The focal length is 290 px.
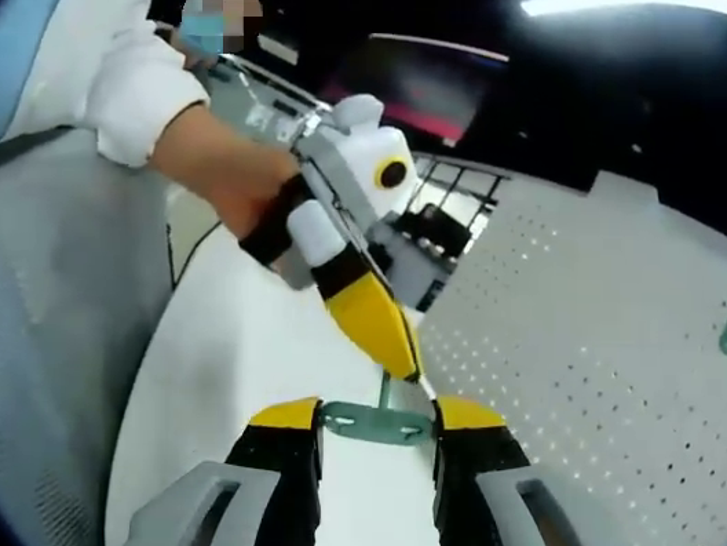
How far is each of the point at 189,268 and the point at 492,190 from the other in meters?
4.78

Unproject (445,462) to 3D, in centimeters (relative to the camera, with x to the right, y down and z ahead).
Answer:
(2.1, 5.1, 6.4)

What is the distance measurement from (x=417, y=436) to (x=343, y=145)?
0.16 m

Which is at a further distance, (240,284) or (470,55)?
(470,55)

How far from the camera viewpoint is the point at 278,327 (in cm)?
37.6

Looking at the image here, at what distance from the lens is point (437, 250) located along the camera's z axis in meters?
2.75

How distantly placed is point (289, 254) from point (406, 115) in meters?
0.68

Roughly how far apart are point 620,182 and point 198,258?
3.30 metres

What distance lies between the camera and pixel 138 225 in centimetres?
21.2

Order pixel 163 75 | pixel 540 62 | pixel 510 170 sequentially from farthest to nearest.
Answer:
pixel 510 170, pixel 540 62, pixel 163 75

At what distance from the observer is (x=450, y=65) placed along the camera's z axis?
0.66m

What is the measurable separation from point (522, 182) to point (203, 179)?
1.496ft

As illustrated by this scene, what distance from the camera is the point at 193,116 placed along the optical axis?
17.1cm

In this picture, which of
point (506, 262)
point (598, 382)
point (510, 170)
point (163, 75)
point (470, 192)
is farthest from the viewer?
point (470, 192)

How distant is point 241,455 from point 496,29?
2.81 m

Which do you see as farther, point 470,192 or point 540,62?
point 470,192

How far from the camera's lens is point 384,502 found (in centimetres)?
20.3

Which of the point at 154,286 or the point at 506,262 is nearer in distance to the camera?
the point at 154,286

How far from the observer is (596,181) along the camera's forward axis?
2.19 meters

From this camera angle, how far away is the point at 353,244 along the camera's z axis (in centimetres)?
14.2

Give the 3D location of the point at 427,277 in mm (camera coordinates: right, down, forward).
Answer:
(522, 41, 2351)

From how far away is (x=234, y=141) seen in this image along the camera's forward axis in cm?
18.5

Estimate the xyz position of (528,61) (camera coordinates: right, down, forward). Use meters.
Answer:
(1.407, -1.831, 1.730)
